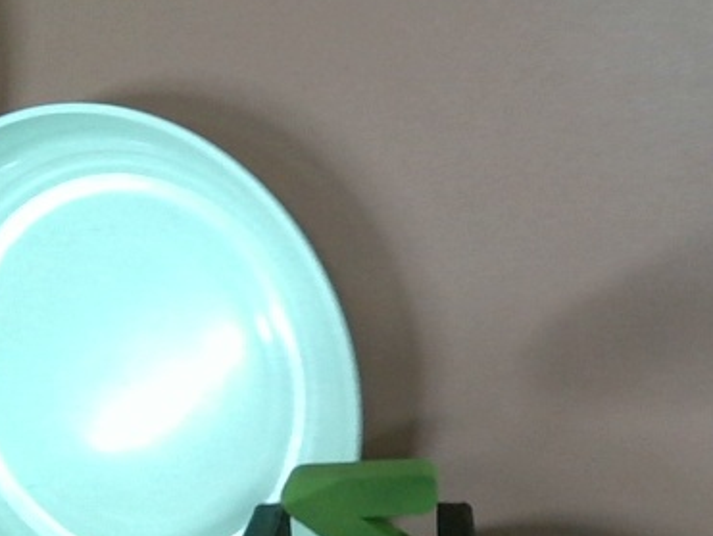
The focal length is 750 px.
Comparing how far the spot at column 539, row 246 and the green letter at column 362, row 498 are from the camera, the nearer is the green letter at column 362, row 498.
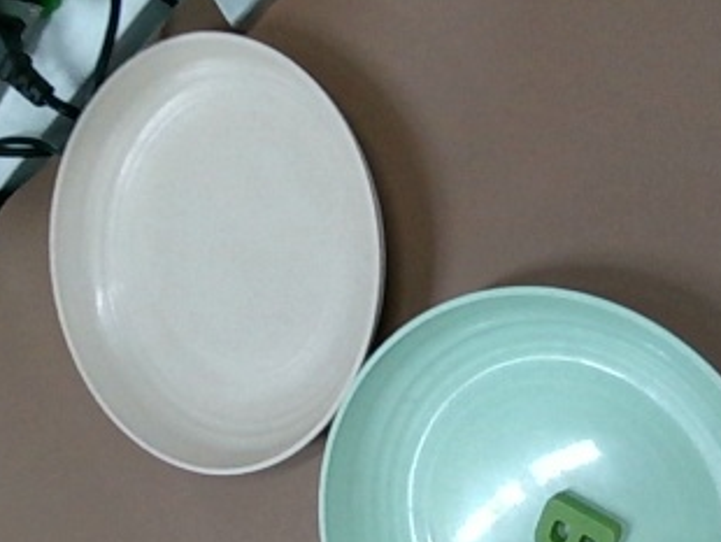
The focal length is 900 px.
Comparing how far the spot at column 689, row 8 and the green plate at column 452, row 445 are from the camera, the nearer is the spot at column 689, row 8.
